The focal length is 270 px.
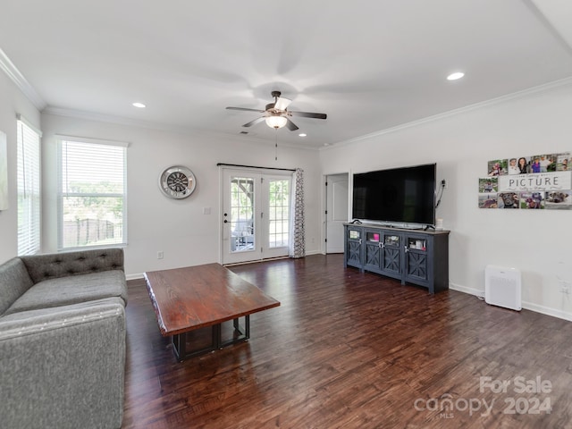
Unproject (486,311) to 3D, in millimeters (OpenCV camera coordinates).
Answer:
(2388, 1154, 3201)

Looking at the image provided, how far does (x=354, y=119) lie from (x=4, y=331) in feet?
14.6

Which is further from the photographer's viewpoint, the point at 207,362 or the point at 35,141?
the point at 35,141

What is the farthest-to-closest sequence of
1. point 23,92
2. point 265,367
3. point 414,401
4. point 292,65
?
point 23,92 → point 292,65 → point 265,367 → point 414,401

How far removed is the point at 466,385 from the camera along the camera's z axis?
6.31 feet

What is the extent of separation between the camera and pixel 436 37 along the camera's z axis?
2209 mm

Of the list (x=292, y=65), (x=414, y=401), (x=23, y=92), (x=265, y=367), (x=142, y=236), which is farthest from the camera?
(x=142, y=236)

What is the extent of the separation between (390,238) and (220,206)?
3.20 m

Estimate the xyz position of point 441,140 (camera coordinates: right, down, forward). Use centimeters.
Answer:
(240, -114, 414)

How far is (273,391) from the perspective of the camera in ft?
6.16

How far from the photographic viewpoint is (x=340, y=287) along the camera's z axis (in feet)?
13.5

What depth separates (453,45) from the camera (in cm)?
230

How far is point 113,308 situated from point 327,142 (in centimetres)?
534

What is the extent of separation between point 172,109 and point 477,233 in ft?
15.4

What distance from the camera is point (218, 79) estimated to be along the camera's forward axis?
296 centimetres

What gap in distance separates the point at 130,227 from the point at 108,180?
32.8 inches

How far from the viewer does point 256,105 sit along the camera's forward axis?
3738mm

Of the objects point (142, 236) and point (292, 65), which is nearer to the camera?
point (292, 65)

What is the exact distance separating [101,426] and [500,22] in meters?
3.71

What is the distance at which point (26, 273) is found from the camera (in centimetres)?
268

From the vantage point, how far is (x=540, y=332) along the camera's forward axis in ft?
8.77

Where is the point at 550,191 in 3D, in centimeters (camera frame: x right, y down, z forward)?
(303, -26, 309)
